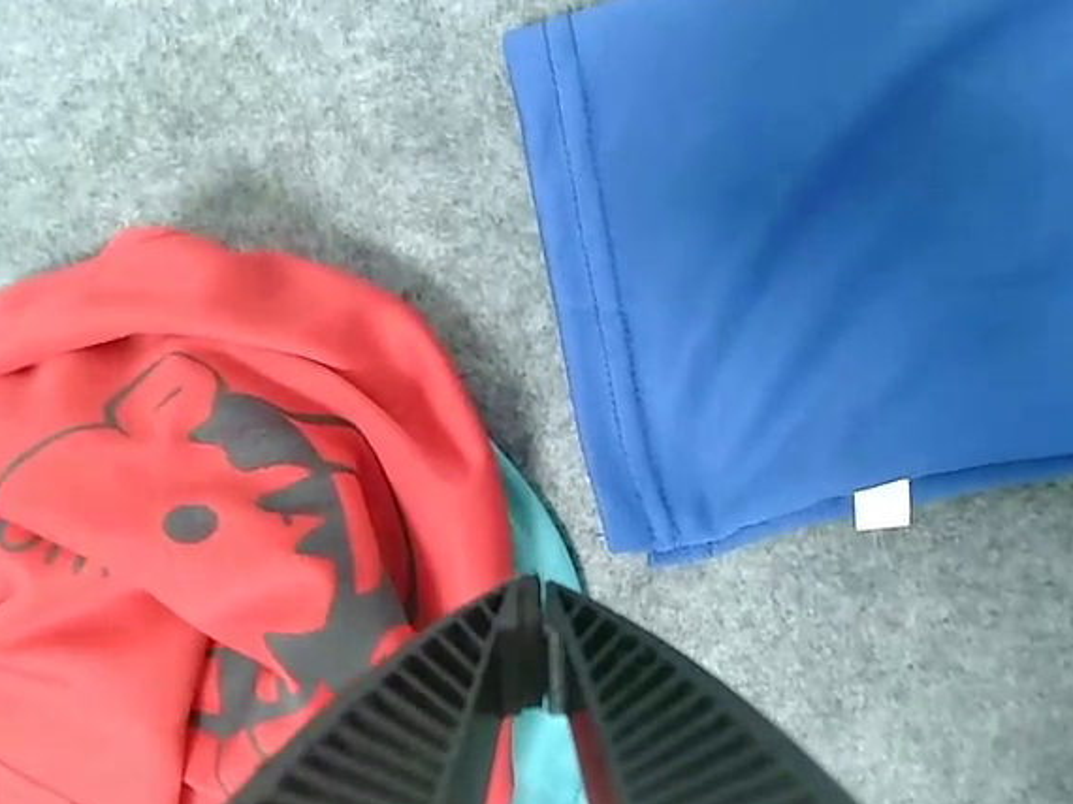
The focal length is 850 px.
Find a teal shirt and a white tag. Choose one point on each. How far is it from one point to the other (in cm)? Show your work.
Teal shirt: pixel (539, 545), depth ≈ 24.1 cm
White tag: pixel (880, 507), depth ≈ 23.4 cm
Difference in the image plane ≈ 9.5 cm
Depth difference = 24.1 - 23.4 = 0.7 cm
Straight-line distance = √(difference in the image plane² + depth difference²) = √(9.5² + 0.7²) = 9.5 cm
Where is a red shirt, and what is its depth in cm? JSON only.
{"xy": [202, 492], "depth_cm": 18.9}
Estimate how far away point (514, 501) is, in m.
0.242
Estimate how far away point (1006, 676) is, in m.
0.236
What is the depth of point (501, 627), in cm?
11.7
